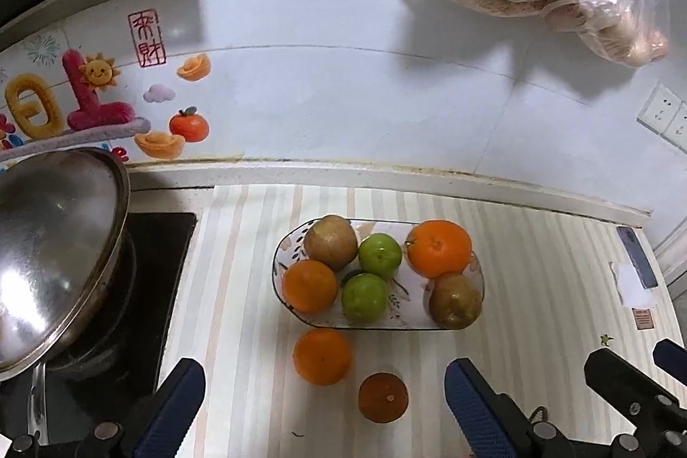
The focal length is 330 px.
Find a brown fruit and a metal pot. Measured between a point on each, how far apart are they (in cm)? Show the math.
Brown fruit: pixel (331, 241), depth ≈ 38.5 cm
Metal pot: pixel (71, 224), depth ≈ 26.7 cm
Difference across the image ≈ 26.8 cm
Depth difference = 38.5 - 26.7 = 11.8 cm
Straight-line distance = sqrt(difference across the image^2 + depth difference^2) = sqrt(26.8^2 + 11.8^2) = 29.3 cm
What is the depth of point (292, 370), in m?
0.37
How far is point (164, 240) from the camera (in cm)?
44.5
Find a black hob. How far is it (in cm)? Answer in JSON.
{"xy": [117, 366], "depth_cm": 34.5}
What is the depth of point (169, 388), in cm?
9.0
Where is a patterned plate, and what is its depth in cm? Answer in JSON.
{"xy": [409, 290], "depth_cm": 41.8}
